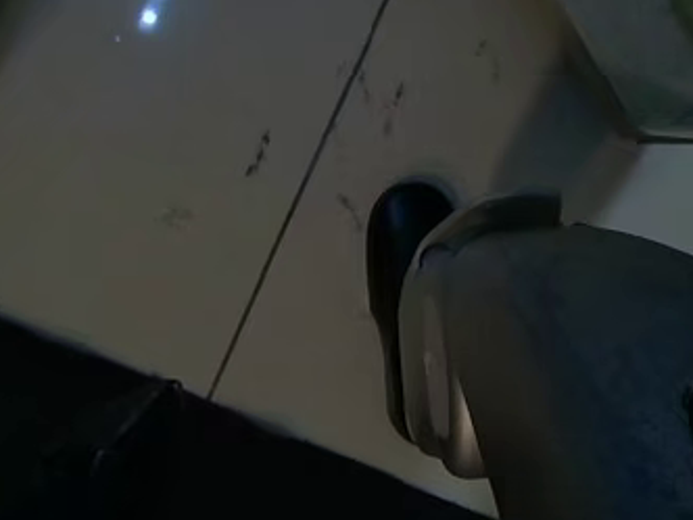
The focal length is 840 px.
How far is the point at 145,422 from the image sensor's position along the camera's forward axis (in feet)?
0.324

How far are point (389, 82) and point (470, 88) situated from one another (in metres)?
0.059

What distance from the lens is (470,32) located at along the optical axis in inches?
23.45

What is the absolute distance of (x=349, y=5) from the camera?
590 millimetres

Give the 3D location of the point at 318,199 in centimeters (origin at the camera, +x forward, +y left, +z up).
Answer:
(61.5, 2.0, 4.3)

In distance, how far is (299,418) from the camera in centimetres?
64.1

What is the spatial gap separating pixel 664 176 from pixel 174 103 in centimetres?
36.3

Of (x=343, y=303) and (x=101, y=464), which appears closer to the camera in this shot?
(x=101, y=464)

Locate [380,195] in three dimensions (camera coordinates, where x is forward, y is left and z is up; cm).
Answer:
(61.0, -2.5, 4.6)

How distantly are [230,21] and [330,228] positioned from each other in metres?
0.159

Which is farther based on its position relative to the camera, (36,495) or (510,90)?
(510,90)

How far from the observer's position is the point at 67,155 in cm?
60.0

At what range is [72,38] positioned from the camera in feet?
1.915

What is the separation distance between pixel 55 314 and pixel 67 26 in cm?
20.2

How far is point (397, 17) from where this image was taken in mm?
593

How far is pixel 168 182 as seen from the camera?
0.607 metres

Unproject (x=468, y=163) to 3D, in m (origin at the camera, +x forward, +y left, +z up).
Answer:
(0.615, -0.089, 0.069)

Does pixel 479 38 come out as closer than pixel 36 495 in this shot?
No

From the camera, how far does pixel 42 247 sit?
61.1 cm

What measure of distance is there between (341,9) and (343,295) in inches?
8.03

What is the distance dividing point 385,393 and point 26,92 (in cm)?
33.7
